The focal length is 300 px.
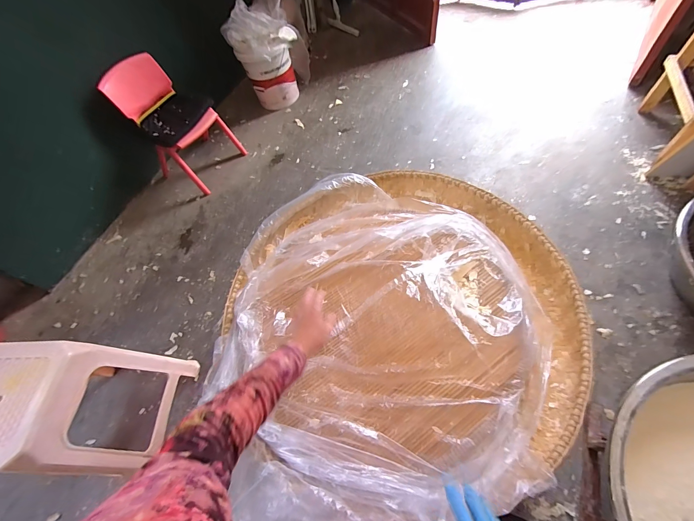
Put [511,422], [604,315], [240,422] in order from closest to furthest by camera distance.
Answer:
[240,422]
[511,422]
[604,315]

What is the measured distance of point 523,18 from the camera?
211.7 centimetres

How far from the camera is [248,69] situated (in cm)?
158.0

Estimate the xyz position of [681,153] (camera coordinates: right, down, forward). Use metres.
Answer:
(1.296, -0.416, 1.176)

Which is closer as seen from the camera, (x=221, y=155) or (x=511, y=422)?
(x=511, y=422)

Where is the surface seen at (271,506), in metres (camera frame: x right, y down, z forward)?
(-0.125, 0.406, 0.503)

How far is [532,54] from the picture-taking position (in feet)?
6.36

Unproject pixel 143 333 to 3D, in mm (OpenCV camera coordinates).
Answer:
(-837, 300, 1249)

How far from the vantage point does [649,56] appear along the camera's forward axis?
146.5cm

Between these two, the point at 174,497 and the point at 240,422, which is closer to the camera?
the point at 174,497

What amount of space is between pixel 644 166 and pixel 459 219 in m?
1.19

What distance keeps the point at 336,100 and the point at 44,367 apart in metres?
1.72

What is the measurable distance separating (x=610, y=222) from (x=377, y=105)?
48.78 inches

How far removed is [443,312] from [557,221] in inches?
37.34

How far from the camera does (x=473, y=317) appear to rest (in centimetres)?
63.1

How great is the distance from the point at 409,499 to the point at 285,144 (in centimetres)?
160.1

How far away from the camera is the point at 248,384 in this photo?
450mm

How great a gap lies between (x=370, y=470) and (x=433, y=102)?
175.1 cm

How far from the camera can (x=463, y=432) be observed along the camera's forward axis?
0.57 m

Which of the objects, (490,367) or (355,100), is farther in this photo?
(355,100)

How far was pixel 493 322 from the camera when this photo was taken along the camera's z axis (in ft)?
2.03

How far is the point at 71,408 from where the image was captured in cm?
72.5

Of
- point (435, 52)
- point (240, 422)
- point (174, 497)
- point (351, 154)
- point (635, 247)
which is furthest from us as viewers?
point (435, 52)
